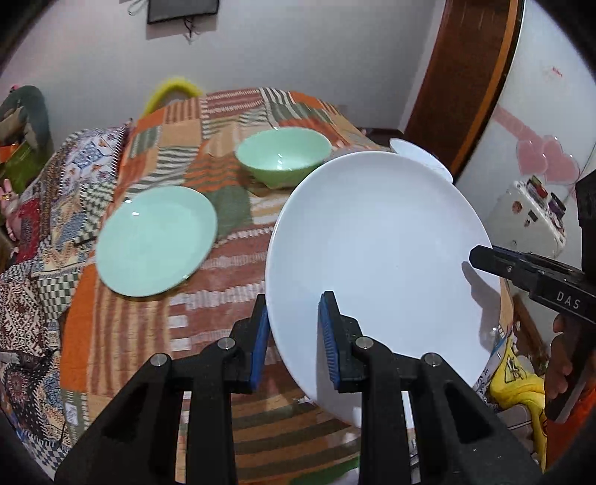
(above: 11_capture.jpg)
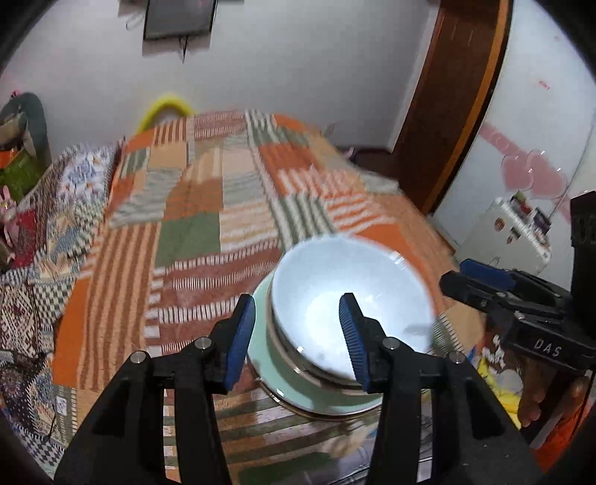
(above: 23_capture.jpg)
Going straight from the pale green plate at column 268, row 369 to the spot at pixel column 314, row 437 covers eighty-one millimetres.
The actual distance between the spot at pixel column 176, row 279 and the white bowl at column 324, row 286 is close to one hundred ninety-three millimetres.
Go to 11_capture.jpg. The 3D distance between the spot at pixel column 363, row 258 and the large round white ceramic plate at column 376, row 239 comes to nineteen millimetres.
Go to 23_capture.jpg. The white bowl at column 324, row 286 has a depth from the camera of two hundred fifteen millimetres.
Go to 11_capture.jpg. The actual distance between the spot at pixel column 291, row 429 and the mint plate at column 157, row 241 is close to two hundred sixty-six millimetres.
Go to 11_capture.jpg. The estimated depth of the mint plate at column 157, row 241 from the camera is two hundred sixty-two millimetres.
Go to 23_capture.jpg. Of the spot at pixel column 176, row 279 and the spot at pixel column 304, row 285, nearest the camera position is the spot at pixel column 304, row 285.
